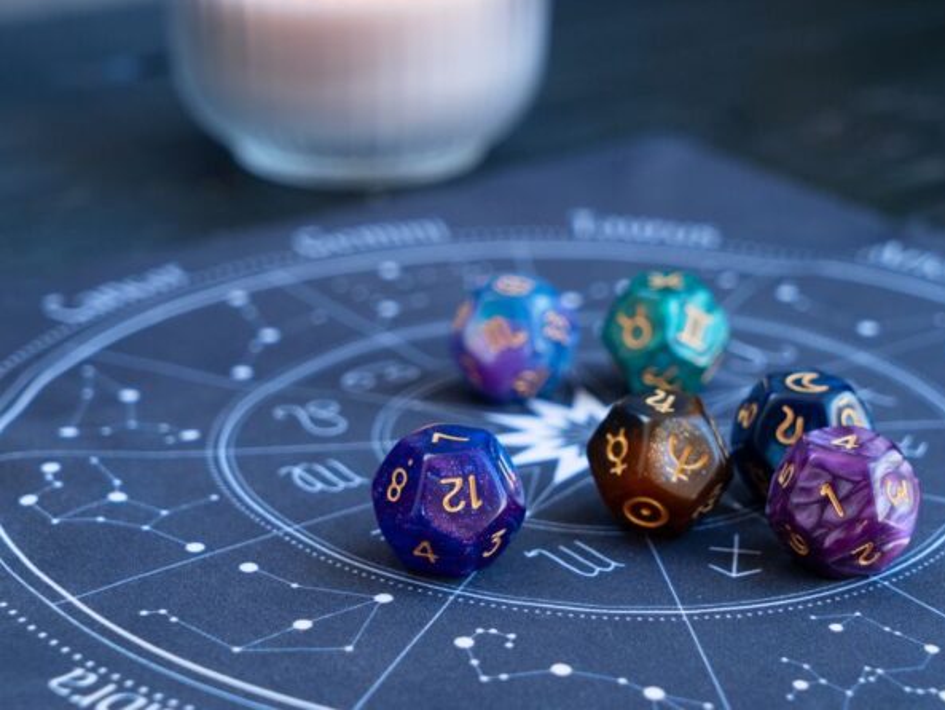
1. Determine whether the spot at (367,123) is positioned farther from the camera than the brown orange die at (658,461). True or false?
True
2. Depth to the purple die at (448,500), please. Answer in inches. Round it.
About 14 in
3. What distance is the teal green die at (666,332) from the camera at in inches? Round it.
About 16 in
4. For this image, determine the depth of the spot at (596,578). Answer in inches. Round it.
About 14 in
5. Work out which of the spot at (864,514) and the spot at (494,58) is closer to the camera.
The spot at (864,514)
